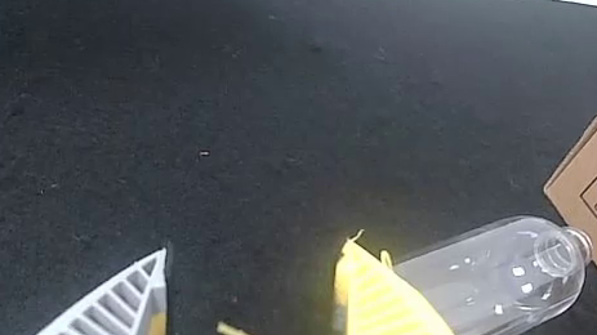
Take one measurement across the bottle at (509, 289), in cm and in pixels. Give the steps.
True size ≈ 4.6 cm
Opposite edges: (479, 229), (529, 329)
Size in pixels = √((529 − 479)² + (329 − 229)²) = 112 px
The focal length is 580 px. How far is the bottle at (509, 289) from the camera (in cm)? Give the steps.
Distance from the camera = focal length × true size ÷ size in pixels = 580 × 4.6 ÷ 112 = 23.8 cm
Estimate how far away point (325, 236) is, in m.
0.253
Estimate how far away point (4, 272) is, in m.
0.208
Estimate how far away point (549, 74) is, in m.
0.396
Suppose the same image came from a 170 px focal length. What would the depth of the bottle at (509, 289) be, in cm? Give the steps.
Distance from the camera = focal length × true size ÷ size in pixels = 170 × 4.6 ÷ 112 = 7.0 cm
